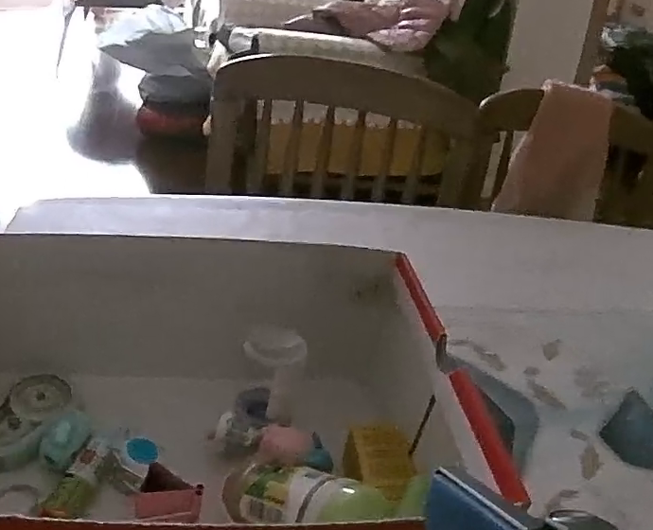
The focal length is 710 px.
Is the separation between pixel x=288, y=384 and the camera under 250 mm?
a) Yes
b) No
b)
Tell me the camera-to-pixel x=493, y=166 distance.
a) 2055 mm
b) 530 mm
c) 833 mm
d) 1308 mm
d)
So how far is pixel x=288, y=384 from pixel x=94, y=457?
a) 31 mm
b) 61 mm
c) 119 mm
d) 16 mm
c)
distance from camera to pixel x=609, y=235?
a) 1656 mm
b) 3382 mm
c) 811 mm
c)
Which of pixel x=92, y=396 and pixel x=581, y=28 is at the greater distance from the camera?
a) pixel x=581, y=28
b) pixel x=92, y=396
a)
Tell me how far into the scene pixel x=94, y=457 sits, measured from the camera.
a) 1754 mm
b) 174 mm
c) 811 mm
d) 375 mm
d)
